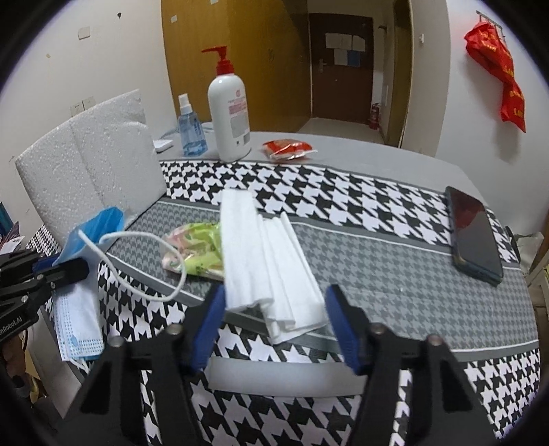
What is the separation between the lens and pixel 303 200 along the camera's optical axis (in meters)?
0.239

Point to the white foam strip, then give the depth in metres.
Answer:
(275,376), 0.102 metres

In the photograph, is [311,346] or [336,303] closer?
[336,303]

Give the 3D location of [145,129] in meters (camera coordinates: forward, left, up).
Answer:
(0.209, 0.167, 0.135)

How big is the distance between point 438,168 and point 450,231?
206 millimetres

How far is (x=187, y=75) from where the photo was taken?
111.8cm

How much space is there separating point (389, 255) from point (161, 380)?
0.630 ft

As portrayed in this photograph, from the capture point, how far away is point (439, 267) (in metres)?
0.155

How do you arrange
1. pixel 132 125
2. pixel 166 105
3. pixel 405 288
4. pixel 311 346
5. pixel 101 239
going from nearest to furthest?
pixel 101 239 → pixel 311 346 → pixel 405 288 → pixel 132 125 → pixel 166 105

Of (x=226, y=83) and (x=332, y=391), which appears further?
(x=226, y=83)

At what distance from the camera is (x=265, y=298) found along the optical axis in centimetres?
12.1

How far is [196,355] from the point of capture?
0.066 metres

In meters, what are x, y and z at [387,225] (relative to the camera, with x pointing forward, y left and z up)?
(0.201, -0.119, 0.008)

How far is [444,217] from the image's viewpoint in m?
0.205

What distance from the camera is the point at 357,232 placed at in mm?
198

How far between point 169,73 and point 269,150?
1.581 meters

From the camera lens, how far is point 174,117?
1379 mm

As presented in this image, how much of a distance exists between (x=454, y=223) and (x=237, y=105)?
344 millimetres
